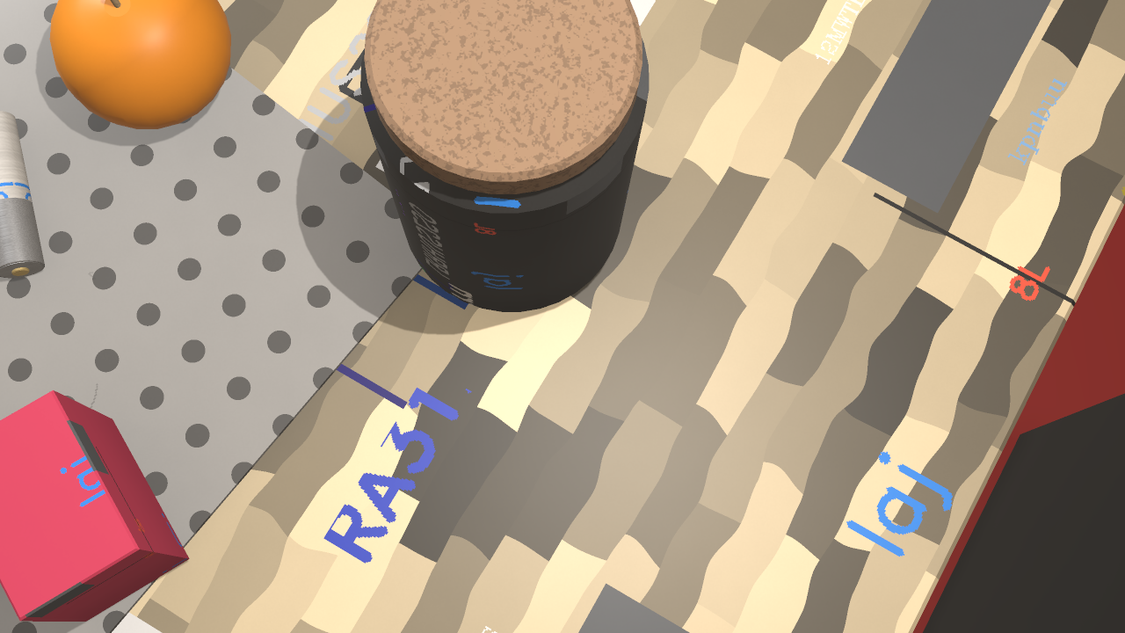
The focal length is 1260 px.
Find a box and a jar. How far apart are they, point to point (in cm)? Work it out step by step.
Box: at (76, 514), depth ≈ 41.9 cm
Jar: at (507, 138), depth ≈ 36.3 cm
Offset across the image ≈ 18.6 cm
Depth offset = 41.9 - 36.3 = 5.6 cm
Straight-line distance = √(offset across the image² + depth offset²) = √(18.6² + 5.6²) = 19.4 cm
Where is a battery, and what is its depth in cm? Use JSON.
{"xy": [16, 208], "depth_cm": 49.2}
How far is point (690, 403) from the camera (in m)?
0.499
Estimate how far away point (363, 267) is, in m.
0.507
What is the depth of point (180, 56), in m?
0.471
